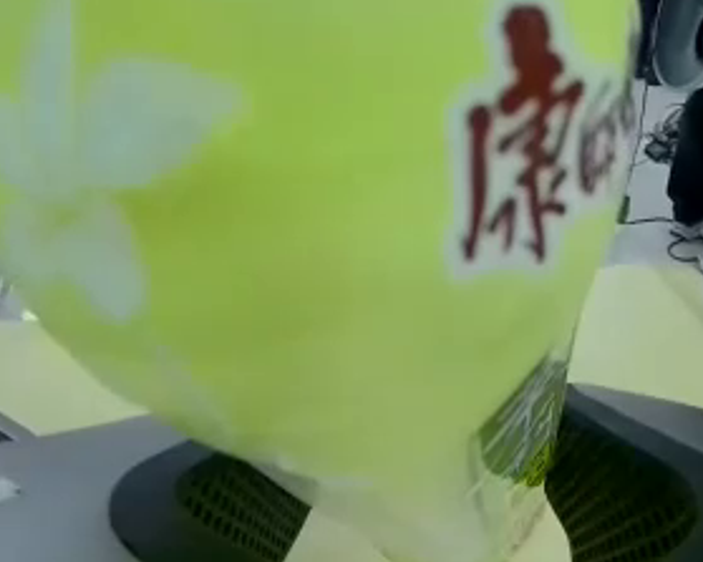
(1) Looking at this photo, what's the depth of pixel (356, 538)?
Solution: 0.262 metres.
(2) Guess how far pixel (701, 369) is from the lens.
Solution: 0.255 metres.
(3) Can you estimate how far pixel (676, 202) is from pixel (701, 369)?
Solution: 0.935 metres.
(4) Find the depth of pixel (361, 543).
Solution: 0.258 metres.
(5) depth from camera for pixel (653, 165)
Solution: 1.215 metres.
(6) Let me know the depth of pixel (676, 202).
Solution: 0.858 metres.
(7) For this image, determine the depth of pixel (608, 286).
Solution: 0.355 metres.
